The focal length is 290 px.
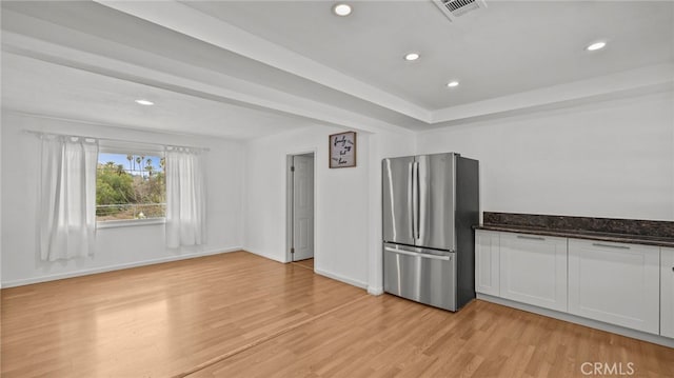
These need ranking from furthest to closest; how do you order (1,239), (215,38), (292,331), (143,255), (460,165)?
(143,255) > (1,239) > (460,165) > (292,331) > (215,38)

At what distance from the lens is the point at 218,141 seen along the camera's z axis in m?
6.15

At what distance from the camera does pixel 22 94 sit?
3.28m

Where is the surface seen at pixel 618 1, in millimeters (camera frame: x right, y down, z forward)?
(1647, -1096, 1694)

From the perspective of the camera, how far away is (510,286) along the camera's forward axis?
3.31 m

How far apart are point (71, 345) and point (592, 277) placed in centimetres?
485

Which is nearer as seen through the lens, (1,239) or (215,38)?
(215,38)

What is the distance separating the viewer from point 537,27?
1961 mm

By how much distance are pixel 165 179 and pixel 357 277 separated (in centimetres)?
400

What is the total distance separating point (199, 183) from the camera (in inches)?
226

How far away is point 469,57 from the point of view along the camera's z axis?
94.1 inches

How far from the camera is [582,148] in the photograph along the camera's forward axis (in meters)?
3.18

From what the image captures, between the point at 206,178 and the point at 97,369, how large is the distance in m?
4.16

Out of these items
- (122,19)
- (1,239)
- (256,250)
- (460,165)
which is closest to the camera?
(122,19)

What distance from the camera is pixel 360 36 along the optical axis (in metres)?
2.06

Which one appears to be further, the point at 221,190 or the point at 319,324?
the point at 221,190

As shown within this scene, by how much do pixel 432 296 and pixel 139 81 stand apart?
3482mm

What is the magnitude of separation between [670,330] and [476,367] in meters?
1.78

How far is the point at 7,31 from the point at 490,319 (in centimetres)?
433

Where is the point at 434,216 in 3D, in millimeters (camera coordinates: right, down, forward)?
(1137, 320, 3383)

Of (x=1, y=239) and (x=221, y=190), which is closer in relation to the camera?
(x=1, y=239)

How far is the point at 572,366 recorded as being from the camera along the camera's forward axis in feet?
7.39

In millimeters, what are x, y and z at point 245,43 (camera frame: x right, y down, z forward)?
(-629, -1003, 2000)
